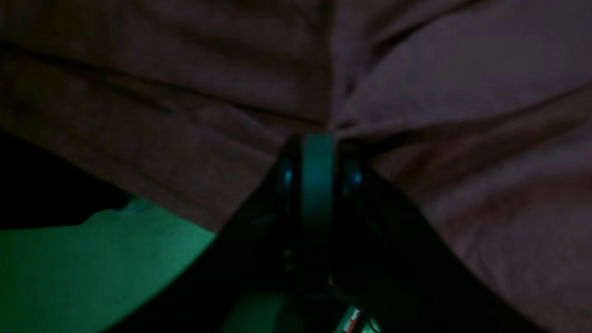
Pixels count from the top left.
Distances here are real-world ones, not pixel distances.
spatial distance point 321,228 to point 574,255: 12.8 centimetres
distant one of point 553,165, point 321,228: point 553,165
measured depth of point 524,93: 14.9 centimetres
greater camera distance (point 13,258, point 576,122): point 13,258
point 576,122 distance from point 553,165: 1.9 centimetres
dist point 524,93 to point 13,258: 171.9 centimetres
